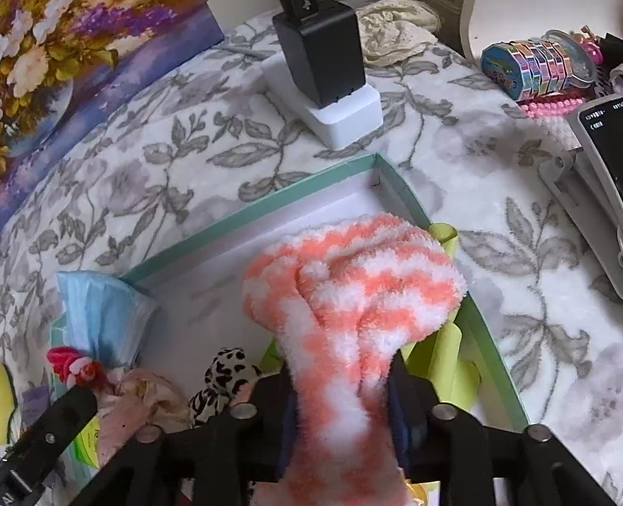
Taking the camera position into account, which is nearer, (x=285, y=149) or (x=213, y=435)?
(x=213, y=435)

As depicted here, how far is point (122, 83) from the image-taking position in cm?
32.1

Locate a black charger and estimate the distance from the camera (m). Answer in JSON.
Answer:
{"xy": [324, 56], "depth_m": 0.161}

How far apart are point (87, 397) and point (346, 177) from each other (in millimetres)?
189

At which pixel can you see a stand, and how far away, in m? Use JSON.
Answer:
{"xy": [597, 224], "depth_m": 0.144}

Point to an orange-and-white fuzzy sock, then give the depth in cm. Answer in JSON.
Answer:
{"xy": [353, 295], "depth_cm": 11.0}

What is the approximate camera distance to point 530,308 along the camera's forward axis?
147mm

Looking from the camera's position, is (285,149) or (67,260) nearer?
(285,149)

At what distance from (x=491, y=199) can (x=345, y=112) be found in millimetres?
111

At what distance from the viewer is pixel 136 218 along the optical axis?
0.25 m

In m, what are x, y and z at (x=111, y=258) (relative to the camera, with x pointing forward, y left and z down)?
(0.241, 0.176, 0.003)

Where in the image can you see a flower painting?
(47, 56)

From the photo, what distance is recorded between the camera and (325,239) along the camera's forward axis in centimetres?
13.8

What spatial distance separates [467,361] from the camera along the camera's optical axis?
5.63 inches

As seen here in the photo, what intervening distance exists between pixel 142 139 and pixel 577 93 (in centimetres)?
44.4

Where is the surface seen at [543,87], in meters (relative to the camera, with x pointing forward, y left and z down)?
(0.187, -0.187, -0.141)

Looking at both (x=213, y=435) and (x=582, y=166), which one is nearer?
(x=213, y=435)

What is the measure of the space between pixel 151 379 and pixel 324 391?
0.437 ft

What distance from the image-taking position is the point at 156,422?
147 mm

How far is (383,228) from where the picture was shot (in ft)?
0.45

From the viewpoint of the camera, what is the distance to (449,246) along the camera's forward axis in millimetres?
134
